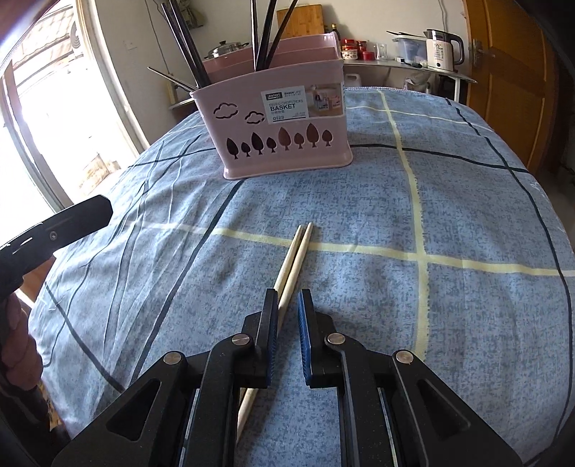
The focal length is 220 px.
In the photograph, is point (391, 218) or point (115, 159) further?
point (115, 159)

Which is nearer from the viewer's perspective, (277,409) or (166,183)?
(277,409)

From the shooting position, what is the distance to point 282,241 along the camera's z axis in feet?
0.530

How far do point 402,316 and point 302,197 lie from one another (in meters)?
0.125

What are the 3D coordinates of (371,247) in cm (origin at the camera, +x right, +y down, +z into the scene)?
(5.7, 0.4, 14.0)

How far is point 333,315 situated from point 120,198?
0.368 metres

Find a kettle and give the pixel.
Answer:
[442,50]

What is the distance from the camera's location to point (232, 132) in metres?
0.197

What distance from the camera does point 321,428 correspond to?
0.079m

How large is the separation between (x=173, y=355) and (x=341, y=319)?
8.8 cm

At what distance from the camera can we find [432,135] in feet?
0.735

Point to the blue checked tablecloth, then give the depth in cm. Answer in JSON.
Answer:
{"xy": [467, 200], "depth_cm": 14.4}

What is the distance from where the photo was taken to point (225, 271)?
0.153m

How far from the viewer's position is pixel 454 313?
0.319 ft

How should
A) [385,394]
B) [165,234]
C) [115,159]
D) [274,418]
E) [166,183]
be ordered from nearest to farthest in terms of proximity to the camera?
[385,394] → [274,418] → [165,234] → [166,183] → [115,159]

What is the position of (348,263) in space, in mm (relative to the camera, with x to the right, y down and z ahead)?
(40, 14, 137)

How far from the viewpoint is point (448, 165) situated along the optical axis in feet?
0.592

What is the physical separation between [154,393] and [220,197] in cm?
19.1

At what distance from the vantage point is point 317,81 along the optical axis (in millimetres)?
150
